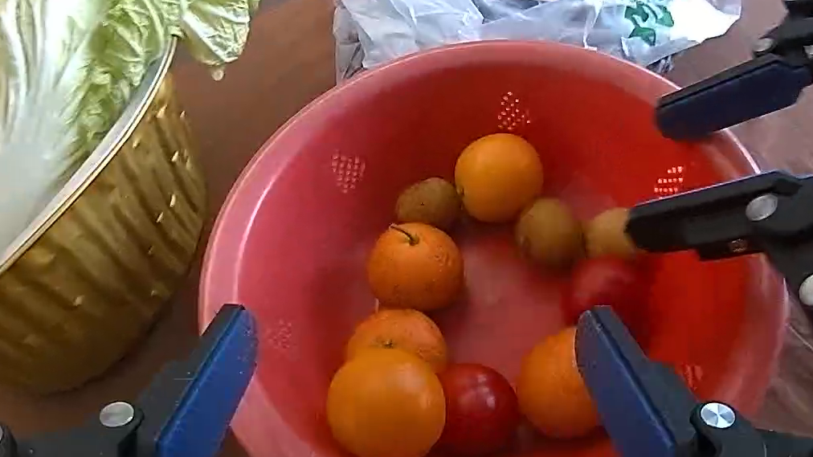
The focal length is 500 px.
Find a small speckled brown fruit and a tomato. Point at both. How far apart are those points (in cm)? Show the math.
Small speckled brown fruit: at (428, 201), depth ≈ 20.6 cm
Tomato: at (481, 416), depth ≈ 13.9 cm
Gap in the image plane ≈ 6.5 cm
Depth gap = 20.6 − 13.9 = 6.7 cm
Distance = √(gap in the image plane² + depth gap²) = √(6.5² + 6.7²) = 9.3 cm
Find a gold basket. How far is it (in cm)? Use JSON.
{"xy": [84, 282], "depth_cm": 16.5}
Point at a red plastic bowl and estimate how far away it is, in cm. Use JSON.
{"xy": [303, 216], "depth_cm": 19.4}
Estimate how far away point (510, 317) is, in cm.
18.8
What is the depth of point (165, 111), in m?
0.209
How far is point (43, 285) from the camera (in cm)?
14.7
